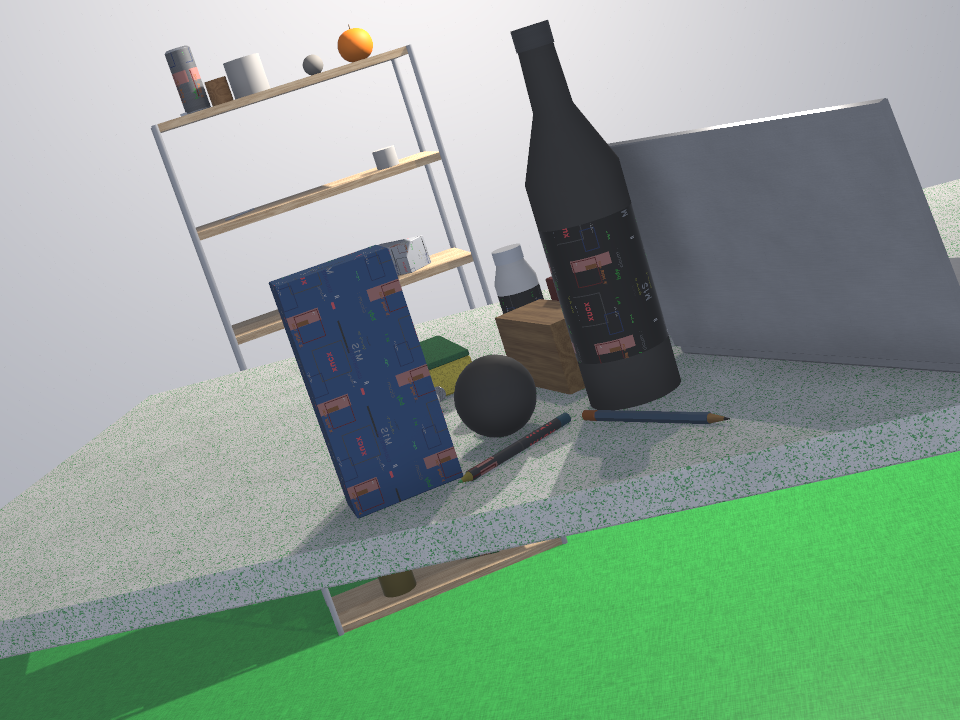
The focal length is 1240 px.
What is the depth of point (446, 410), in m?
1.125
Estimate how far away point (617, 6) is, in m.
4.473
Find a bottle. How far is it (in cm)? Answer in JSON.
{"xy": [591, 241], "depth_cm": 93.6}
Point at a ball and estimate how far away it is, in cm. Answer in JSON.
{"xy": [495, 396], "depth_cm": 96.0}
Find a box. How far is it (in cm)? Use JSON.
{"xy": [367, 379], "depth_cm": 90.0}
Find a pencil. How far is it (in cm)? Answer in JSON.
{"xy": [652, 416], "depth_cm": 91.3}
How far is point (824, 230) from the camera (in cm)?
84.4
